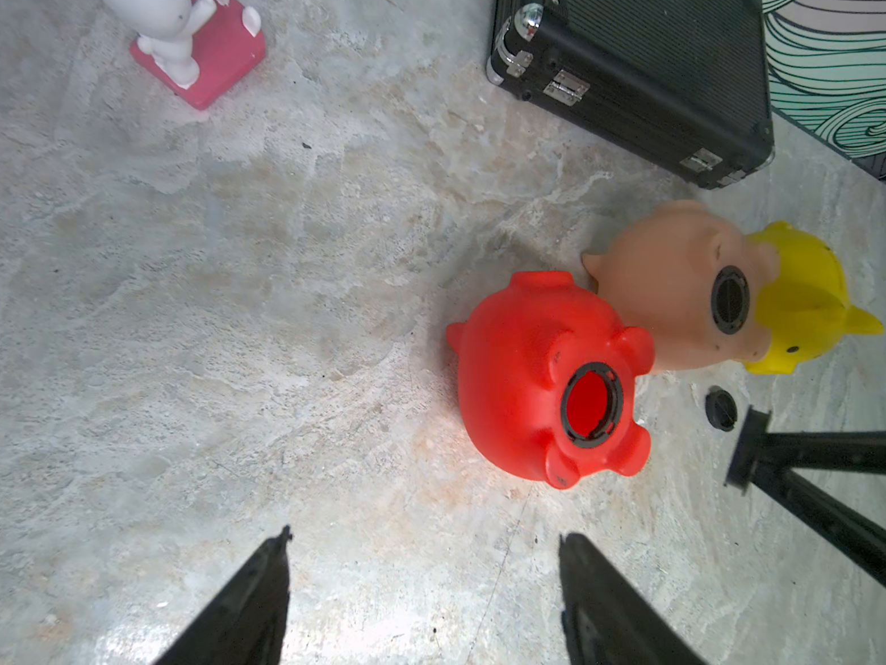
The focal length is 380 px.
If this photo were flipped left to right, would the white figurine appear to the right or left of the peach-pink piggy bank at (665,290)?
Right
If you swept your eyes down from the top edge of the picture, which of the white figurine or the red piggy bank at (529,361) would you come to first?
The white figurine
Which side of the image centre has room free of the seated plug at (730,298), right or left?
Left
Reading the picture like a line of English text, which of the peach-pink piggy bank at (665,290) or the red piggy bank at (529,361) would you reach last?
The peach-pink piggy bank
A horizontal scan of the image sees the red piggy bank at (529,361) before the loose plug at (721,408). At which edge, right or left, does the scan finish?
Right
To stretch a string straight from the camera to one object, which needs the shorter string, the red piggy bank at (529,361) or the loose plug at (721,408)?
The red piggy bank
